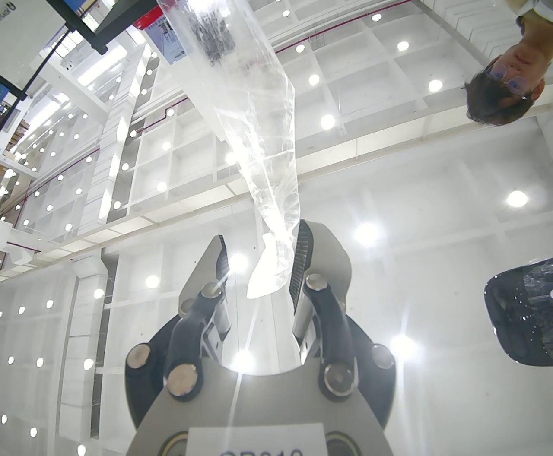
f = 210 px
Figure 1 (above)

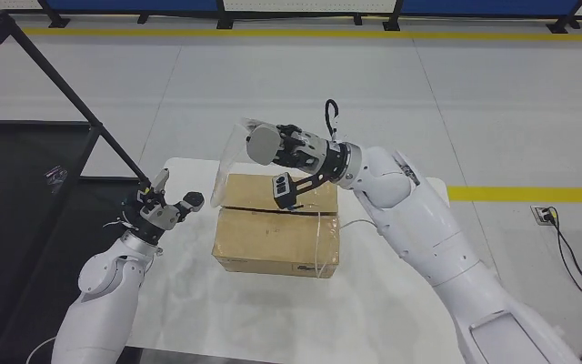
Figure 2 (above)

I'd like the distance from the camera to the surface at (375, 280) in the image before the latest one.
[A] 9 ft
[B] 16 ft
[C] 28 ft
A

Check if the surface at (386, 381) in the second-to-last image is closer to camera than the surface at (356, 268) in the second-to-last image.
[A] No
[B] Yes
B

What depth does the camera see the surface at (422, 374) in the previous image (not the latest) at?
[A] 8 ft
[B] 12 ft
A

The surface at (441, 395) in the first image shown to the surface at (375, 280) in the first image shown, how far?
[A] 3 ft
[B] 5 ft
B

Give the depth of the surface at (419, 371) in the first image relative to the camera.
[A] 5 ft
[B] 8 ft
B

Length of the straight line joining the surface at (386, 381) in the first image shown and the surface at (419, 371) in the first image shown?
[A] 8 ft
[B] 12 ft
B

